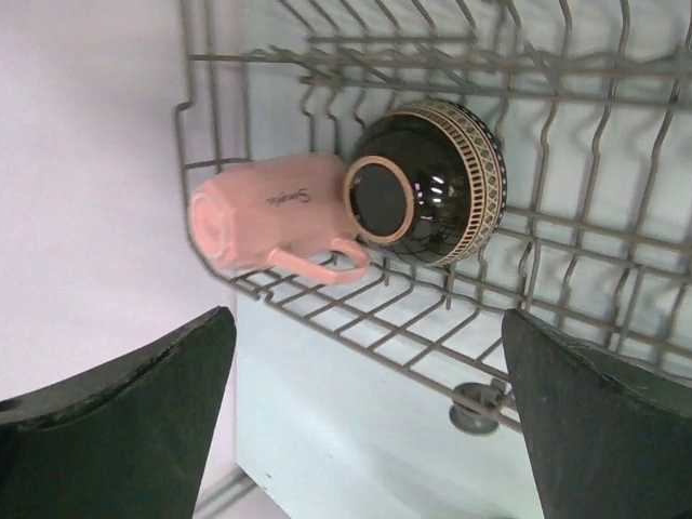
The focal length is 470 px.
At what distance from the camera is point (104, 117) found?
1.251 feet

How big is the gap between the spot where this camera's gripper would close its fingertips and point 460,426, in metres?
0.151

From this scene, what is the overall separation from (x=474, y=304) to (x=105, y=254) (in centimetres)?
32.4

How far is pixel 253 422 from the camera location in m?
0.622

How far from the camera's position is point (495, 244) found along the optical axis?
310 millimetres

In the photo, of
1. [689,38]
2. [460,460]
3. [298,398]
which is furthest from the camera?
[298,398]

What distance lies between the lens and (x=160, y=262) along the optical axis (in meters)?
0.472

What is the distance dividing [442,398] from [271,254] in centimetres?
18.7

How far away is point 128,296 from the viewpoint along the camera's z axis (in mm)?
459

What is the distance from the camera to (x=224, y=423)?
0.648 meters

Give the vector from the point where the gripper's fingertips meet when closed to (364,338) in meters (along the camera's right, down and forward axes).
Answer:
(0.012, 0.055, 0.278)

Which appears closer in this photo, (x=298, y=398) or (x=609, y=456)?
(x=609, y=456)

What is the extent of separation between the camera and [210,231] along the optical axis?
0.321 meters

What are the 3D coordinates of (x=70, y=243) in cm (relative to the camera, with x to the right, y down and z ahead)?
(-23.0, -1.3, 40.1)

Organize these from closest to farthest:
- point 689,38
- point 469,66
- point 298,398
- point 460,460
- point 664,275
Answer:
point 689,38, point 664,275, point 469,66, point 460,460, point 298,398

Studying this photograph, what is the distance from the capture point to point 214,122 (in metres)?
0.425

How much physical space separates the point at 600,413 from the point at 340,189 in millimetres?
285

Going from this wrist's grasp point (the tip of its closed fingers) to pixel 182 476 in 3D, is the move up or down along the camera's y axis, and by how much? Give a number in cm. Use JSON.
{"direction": "down", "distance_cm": 3.2}

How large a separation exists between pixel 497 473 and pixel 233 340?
30.1 cm

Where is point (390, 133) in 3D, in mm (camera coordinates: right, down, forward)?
(27, -76, 278)

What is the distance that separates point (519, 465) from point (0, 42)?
0.470m

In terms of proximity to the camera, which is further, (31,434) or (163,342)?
(163,342)

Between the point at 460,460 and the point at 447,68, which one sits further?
the point at 460,460

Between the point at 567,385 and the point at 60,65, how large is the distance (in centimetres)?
39.4

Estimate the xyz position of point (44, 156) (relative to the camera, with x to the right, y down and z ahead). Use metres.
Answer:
(-0.227, -0.078, 0.362)

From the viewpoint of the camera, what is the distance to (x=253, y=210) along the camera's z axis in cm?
31.0

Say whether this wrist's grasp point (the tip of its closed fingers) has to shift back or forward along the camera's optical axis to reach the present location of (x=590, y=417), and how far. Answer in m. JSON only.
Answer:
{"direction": "back", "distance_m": 0.063}
